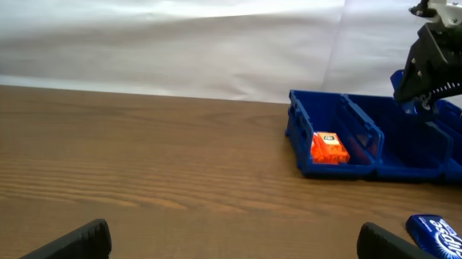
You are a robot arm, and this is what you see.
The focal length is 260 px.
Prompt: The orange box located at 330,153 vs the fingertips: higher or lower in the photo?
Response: higher

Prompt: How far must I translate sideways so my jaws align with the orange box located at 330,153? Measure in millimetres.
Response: right: 132 millimetres

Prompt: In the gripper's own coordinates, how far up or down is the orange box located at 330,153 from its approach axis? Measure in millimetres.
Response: down: 108 millimetres

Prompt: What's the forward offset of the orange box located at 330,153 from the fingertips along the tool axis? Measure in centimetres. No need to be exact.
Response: 27 centimetres

